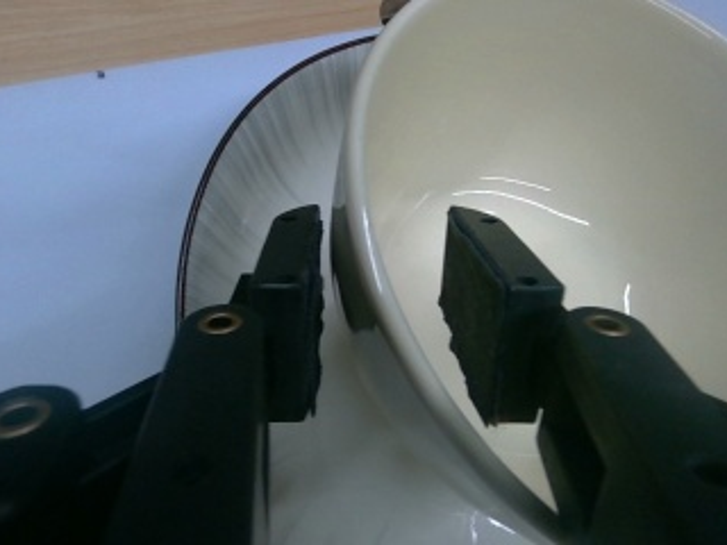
[request] From the camera's point of view, is the white saucer at (x=255, y=146) more than 0.19 meters away?
[reply] no
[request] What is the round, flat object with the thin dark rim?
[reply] A white plate
[request] What's the z-distance of the spot at pixel (x=326, y=196) from the camera, in metres? A rough figure will do. Digits only.
[reply] 0.14
[request] How far apart, point to point, are the white saucer at (x=255, y=146) and the spot at pixel (x=546, y=32), in metres? A rough figure will do. Digits only.
[reply] 0.07
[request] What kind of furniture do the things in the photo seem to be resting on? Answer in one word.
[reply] Table
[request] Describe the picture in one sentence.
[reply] A black gripper has its two jaws on either side of the rim of a cream bowl, with a dark-rimmed white plate beneath it.
[request] checking depth order, the cream bowl at (x=605, y=171) or the spot at pixel (x=594, y=384) nearer the camera?
[reply] spot at pixel (x=594, y=384)
